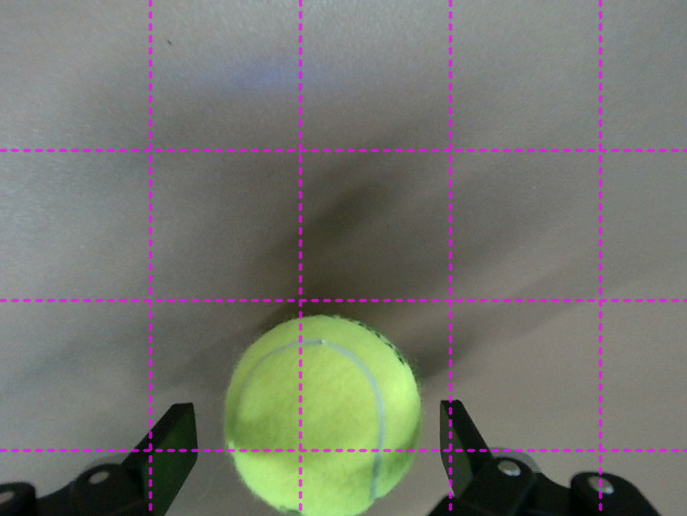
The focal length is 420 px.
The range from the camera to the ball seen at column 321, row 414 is 0.121m.
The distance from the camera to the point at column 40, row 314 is 0.155m.
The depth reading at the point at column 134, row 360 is 0.167m.
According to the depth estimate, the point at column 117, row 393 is 0.175m from the camera.
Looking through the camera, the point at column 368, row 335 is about 0.142m away.
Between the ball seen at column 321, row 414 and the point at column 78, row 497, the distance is 0.062m.
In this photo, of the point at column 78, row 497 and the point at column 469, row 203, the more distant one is the point at column 469, row 203.
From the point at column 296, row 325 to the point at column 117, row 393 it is 0.093m.
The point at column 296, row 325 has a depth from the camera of 0.142m.
